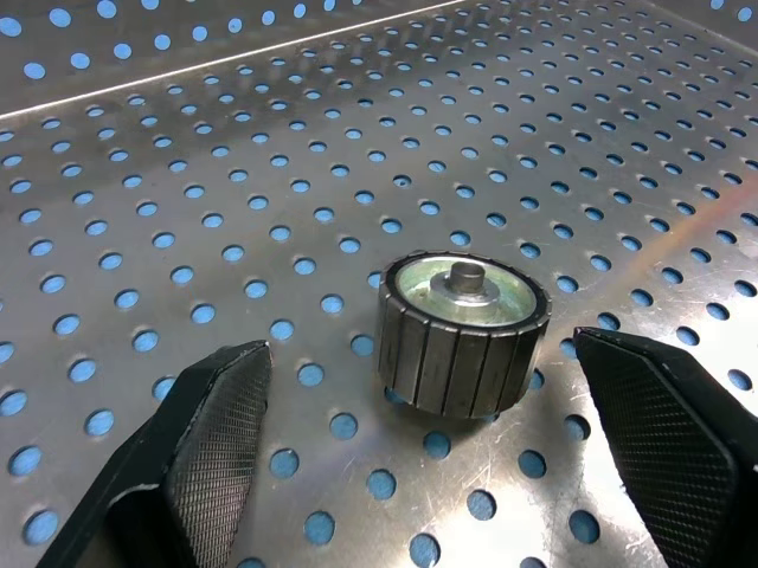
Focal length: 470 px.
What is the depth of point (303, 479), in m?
0.099
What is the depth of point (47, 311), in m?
0.120
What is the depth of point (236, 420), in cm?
8.6
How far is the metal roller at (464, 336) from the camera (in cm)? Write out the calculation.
Actual size ≈ 3.4 cm
Edge pixels: (379, 317), (537, 352)
Apparent size = sqrt((537 - 379)^2 + (352 - 317)^2) = 162 px
Depth = focal length * actual size / apparent size = 470 * 3.4 / 162 = 9.9 cm
